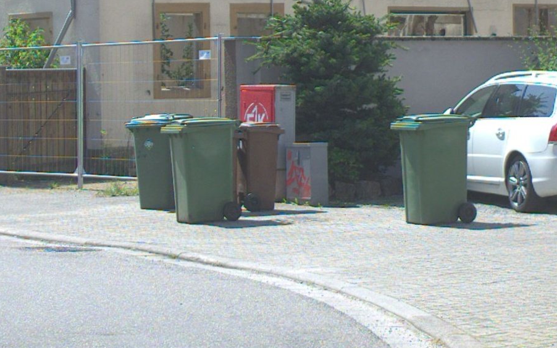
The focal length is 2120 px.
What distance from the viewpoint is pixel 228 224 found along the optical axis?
21.6 metres

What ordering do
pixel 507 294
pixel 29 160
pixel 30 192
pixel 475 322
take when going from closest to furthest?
pixel 475 322, pixel 507 294, pixel 30 192, pixel 29 160

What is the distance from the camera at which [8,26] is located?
1353 inches

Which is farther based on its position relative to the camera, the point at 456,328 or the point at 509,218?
the point at 509,218

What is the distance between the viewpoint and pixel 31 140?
3140 cm

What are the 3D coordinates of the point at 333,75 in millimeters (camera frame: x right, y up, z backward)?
(657, 1172, -25350)

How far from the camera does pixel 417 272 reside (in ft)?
54.3

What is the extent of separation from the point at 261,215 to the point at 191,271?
18.6 feet

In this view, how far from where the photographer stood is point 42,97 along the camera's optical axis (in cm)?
3146

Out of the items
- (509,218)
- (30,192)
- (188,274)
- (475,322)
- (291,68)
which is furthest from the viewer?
(30,192)

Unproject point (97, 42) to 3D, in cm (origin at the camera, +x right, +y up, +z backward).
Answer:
(-246, 178, -2879)

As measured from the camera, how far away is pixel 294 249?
1911cm

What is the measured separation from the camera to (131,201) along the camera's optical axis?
25801 millimetres

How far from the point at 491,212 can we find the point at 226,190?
9.21ft

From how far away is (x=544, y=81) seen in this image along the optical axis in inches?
908

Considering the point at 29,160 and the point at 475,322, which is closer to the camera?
the point at 475,322

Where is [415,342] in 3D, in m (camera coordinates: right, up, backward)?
(0.80, -0.98, -12.47)

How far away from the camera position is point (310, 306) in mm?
14196

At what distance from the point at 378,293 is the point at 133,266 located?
10.6ft

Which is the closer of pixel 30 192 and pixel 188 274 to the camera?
pixel 188 274

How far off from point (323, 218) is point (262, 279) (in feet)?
18.5

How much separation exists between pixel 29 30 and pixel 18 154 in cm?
265

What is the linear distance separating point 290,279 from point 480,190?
494 centimetres
